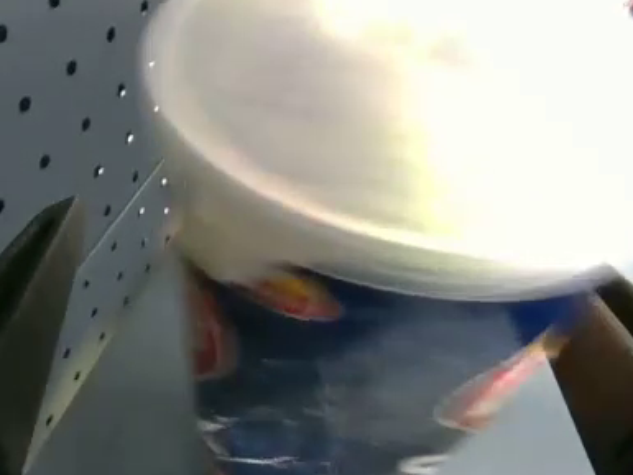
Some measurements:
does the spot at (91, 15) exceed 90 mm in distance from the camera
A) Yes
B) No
A
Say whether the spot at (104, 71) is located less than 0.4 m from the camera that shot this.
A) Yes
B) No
A
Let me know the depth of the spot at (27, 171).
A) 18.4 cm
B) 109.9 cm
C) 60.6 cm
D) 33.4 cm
A
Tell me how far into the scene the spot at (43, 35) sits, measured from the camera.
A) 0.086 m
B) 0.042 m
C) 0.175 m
C
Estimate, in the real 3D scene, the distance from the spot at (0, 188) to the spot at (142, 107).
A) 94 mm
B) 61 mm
A
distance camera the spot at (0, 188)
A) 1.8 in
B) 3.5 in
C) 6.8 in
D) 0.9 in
C
